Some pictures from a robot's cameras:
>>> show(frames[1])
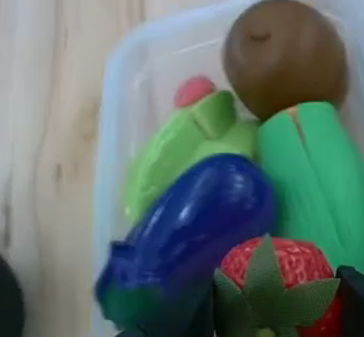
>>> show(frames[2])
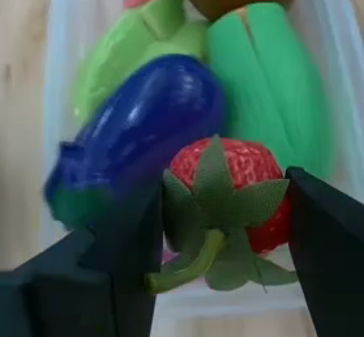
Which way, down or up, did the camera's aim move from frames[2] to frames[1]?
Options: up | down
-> up
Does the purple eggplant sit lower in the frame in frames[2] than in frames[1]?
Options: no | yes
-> no
